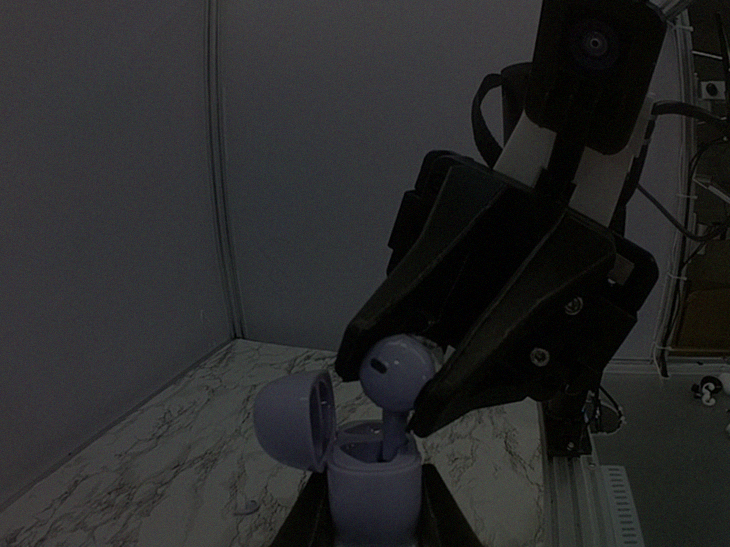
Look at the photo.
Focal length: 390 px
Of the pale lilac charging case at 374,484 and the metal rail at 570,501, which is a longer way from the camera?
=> the metal rail
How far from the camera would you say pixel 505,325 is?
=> approx. 82 millimeters
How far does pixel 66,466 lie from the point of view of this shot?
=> approx. 440 millimeters
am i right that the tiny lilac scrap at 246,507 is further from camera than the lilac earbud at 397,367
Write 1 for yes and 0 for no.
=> 1
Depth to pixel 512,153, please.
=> approx. 136 millimeters
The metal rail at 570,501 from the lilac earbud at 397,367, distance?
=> approx. 480 millimeters
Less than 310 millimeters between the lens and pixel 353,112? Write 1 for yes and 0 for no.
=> 0
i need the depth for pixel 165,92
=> approx. 680 millimeters
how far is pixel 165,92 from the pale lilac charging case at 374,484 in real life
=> approx. 877 millimeters
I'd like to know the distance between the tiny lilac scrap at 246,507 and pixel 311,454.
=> approx. 450 millimeters
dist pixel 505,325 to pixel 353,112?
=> approx. 747 millimeters
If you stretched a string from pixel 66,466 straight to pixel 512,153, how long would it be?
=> approx. 723 millimeters
